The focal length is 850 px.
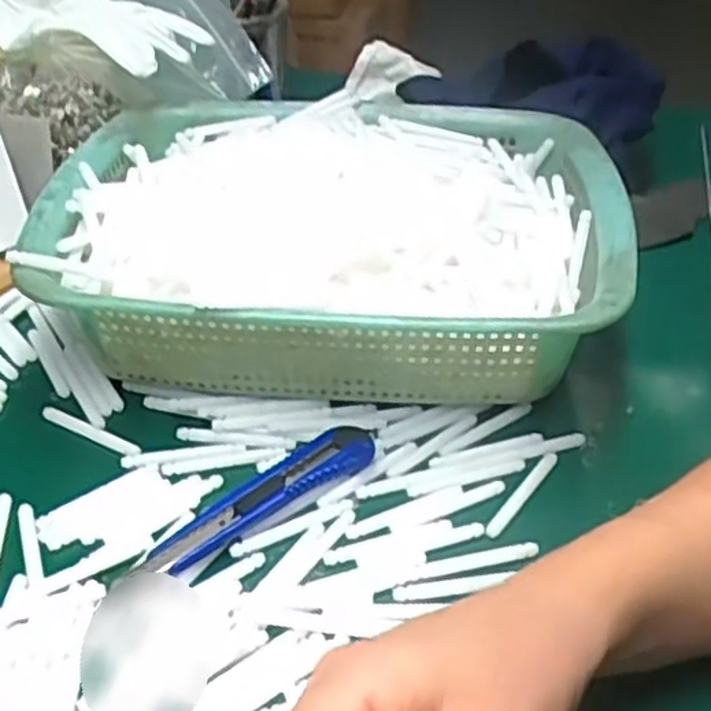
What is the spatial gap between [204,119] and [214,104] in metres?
0.012

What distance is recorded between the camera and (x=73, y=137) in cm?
51.9

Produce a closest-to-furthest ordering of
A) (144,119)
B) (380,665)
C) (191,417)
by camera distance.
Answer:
(380,665)
(191,417)
(144,119)

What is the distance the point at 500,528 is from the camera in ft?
1.250

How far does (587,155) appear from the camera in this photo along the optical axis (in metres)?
0.489

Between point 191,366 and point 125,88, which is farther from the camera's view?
point 125,88

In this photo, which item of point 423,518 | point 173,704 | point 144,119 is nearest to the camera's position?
point 173,704

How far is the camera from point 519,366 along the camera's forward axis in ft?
1.312

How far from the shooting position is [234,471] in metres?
0.408

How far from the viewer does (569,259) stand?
1.468 feet

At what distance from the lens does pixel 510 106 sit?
0.533 meters

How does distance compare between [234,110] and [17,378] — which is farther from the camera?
[234,110]

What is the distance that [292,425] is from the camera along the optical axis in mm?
423

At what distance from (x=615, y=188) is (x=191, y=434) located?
0.254m

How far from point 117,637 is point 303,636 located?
7.2 centimetres

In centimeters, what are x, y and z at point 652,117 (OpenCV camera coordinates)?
(19.9, -16.0, 57.2)

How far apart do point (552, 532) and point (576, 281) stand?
135 mm

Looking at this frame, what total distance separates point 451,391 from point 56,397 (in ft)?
0.667

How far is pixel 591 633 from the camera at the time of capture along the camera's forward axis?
246 millimetres

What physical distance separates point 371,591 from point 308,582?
0.027m

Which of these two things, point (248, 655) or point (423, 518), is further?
point (423, 518)

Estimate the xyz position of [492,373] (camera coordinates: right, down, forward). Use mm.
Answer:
(65, 8, 402)

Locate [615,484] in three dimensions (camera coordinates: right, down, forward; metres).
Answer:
(0.123, 0.061, 0.403)
